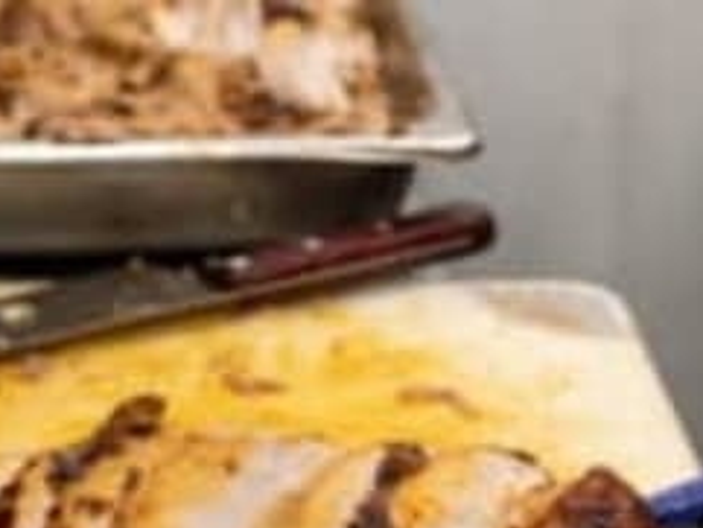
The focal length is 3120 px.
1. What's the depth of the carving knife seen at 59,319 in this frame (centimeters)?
121.7 cm.
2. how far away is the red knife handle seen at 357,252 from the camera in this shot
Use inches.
49.2 in.
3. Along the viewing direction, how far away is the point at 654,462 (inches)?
44.6 in.
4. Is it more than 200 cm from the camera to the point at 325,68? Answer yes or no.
No.
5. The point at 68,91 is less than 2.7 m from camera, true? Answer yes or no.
Yes.
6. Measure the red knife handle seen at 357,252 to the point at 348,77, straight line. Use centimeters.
15.7 cm.
